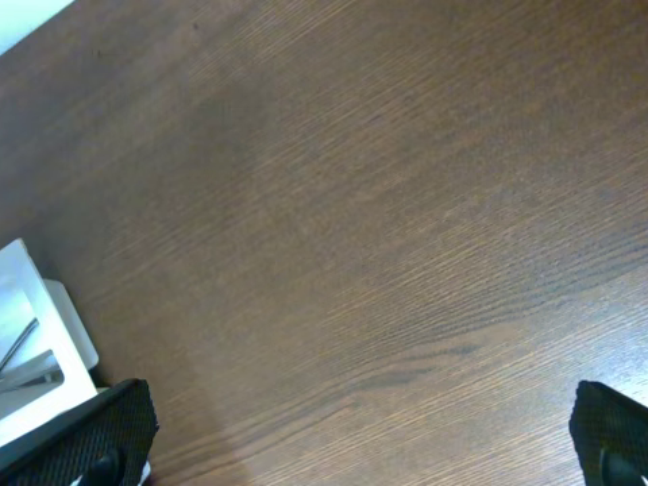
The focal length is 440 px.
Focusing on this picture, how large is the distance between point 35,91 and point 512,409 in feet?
1.576

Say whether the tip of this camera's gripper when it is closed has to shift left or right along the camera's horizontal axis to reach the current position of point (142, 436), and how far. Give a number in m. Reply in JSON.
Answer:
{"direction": "left", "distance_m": 0.045}

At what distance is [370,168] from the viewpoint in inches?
13.07

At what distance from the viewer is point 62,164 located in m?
0.402

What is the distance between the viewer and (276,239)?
35.1cm

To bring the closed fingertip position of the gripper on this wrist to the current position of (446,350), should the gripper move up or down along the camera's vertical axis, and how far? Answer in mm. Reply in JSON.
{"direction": "down", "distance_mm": 44}

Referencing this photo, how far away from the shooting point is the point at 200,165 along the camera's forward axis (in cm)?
36.8

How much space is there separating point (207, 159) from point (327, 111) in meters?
0.107

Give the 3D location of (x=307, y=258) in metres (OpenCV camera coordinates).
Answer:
(-0.012, 0.012, 0.344)

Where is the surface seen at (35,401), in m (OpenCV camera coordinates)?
(-0.218, 0.120, 0.348)

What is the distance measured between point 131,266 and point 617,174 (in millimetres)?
384

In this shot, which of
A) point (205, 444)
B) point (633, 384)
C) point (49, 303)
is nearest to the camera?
point (633, 384)

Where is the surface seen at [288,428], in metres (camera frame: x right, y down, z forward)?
(-0.027, 0.145, 0.346)

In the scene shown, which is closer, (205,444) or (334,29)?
(334,29)

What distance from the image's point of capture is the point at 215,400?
1.188ft

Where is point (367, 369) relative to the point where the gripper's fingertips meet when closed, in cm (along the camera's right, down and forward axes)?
(2.6, 6.1, 23.6)

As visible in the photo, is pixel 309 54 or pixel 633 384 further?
pixel 309 54

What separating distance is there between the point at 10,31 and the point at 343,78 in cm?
30.3

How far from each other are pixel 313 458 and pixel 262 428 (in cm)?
4.7

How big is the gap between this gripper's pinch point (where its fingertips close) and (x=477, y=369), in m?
0.246

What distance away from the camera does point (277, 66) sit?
0.352 metres

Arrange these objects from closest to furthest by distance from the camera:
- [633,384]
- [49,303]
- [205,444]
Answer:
[633,384], [49,303], [205,444]

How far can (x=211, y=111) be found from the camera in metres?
0.366

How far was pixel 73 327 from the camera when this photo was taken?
377mm

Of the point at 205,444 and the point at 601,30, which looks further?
the point at 205,444

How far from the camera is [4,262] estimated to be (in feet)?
1.157

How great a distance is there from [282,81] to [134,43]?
14.1cm
